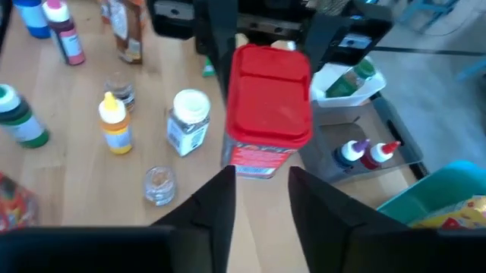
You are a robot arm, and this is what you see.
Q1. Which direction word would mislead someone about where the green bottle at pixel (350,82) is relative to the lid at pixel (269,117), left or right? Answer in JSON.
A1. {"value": "left"}

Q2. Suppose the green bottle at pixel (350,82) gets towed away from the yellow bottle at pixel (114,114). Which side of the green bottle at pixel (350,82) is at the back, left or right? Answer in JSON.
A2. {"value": "left"}

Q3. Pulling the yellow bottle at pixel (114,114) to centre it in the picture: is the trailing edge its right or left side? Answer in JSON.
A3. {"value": "left"}

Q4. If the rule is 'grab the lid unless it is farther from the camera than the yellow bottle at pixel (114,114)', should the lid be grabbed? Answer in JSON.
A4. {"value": "yes"}

